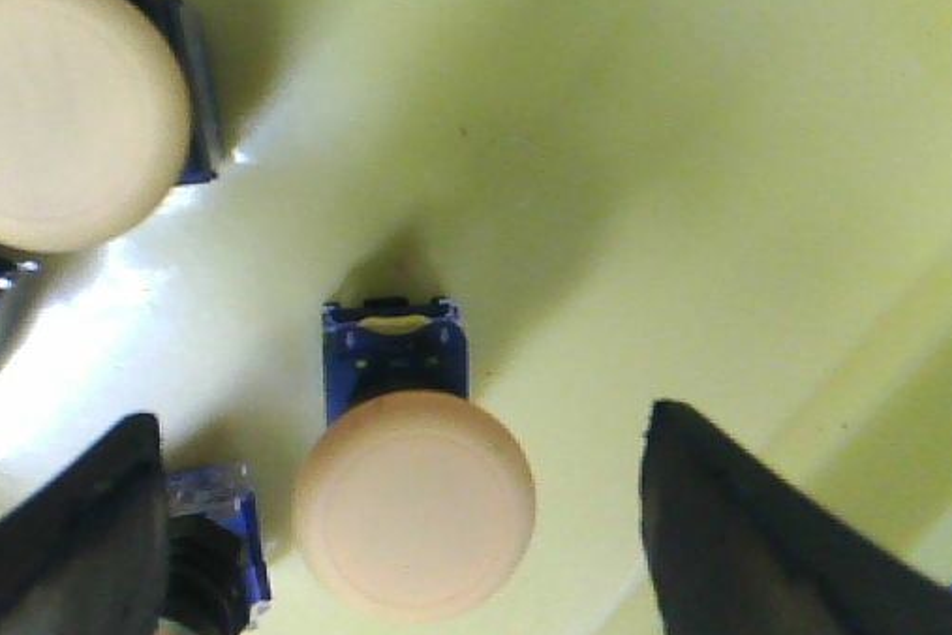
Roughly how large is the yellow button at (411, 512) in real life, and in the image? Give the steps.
Actual size ≈ 3.6 cm
Edges: (356, 605), (476, 405)
Apparent size = sqrt((476 - 356)^2 + (605 - 405)^2) = 233 px
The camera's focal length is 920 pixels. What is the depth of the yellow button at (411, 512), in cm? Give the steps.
Depth = focal length * actual size / apparent size = 920 * 3.6 / 233 = 14.2 cm
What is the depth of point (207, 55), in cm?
19.7
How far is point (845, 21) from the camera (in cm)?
20.8
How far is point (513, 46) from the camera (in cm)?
20.4
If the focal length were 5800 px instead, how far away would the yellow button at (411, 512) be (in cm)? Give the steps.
Depth = focal length * actual size / apparent size = 5800 * 3.6 / 233 = 89.6 cm
